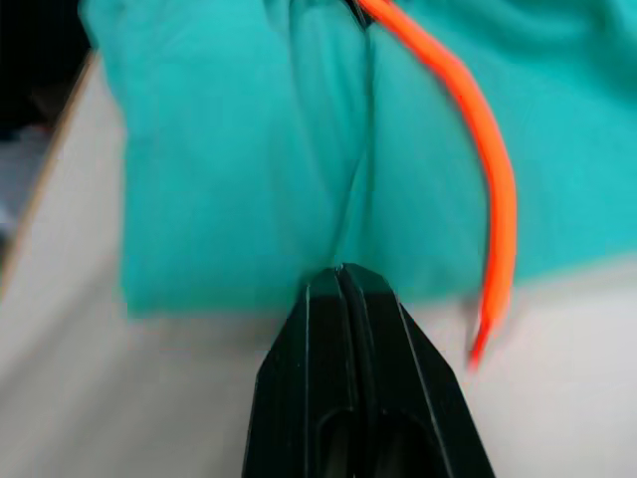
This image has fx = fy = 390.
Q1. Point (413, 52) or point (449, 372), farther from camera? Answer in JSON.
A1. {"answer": "point (413, 52)"}

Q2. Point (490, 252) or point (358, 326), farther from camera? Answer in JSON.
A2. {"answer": "point (490, 252)"}

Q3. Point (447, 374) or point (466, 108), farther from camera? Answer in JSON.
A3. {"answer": "point (466, 108)"}

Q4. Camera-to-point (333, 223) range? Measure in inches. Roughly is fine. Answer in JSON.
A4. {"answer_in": 4}

